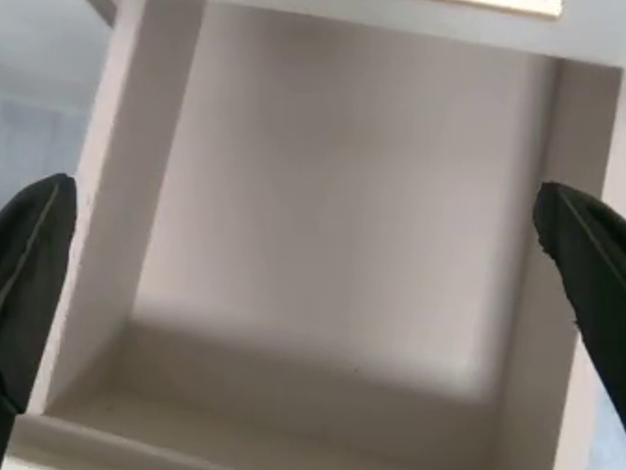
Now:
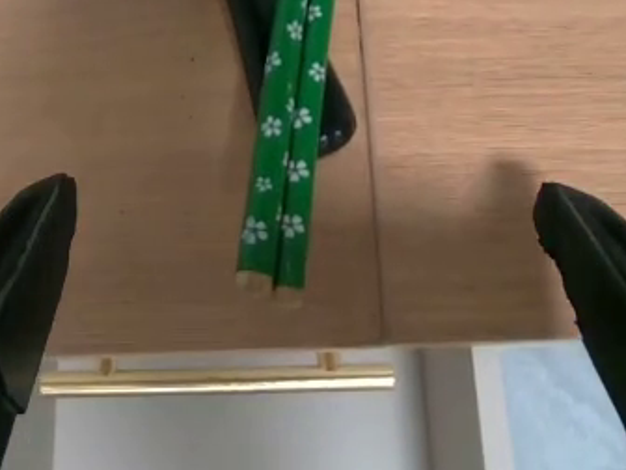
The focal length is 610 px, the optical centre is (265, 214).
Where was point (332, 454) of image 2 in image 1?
[421, 220]
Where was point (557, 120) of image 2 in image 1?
out of view
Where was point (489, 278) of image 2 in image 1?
out of view
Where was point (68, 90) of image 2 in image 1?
out of view
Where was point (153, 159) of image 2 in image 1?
out of view
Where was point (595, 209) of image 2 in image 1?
on the gripper
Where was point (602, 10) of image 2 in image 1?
out of view
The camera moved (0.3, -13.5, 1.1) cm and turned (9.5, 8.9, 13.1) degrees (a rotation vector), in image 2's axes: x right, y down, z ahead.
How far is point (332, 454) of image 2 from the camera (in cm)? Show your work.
Match in image 1: (421, 220)
Lens distortion: small
Corrected for the turn = (421, 220) rotated by (-9.5, -8.9, -13.1) degrees = (334, 295)
Shift in y = 295 - 454 = -159 px
Pixels from centre = 295 - 214 = 81 px
Depth = (focal length * move down - pixels from centre * move ahead) / shift = (610 * (-13.5) - 81 * 1.1) / (-159) = (-8235 - 89.1) / (-159) = -8324.1 / (-159) = 52.4 cm
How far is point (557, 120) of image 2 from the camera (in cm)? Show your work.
Match in image 1: out of view, so can't triangulate
Estimated depth ≈ 15.4 cm
